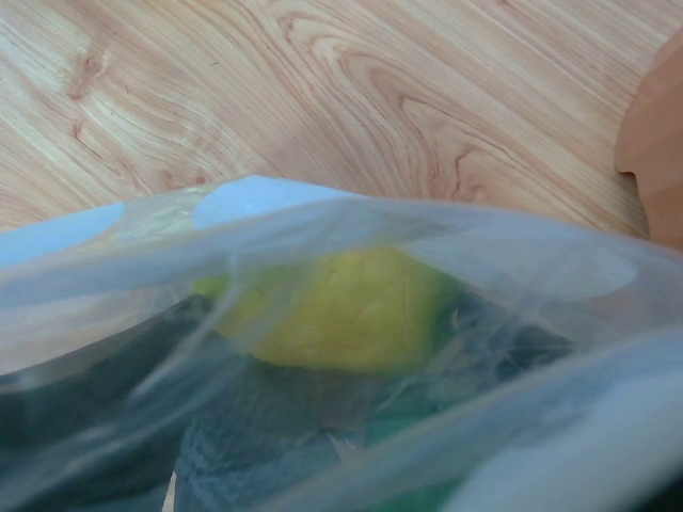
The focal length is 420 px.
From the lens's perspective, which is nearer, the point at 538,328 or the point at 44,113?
the point at 538,328

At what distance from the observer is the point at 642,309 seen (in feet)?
0.59

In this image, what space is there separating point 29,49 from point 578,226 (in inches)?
11.91

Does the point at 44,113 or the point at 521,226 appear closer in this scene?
the point at 521,226

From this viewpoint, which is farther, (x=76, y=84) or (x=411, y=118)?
(x=76, y=84)

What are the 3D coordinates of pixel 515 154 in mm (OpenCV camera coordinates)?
(84, -47, 192)

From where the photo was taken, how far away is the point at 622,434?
66 mm

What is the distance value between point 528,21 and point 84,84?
23.2cm

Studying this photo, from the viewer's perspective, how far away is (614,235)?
0.18 metres

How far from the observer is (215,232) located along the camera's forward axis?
0.20 m

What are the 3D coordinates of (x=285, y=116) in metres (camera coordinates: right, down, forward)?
(-0.026, -0.069, 0.208)

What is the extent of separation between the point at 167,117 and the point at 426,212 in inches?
5.61

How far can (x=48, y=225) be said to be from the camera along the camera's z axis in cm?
21.9

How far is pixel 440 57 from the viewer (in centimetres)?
20.0

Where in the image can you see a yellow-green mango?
(342,309)

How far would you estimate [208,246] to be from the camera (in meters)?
0.20

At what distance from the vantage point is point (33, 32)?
22.9 centimetres

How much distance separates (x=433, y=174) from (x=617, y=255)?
0.09 m
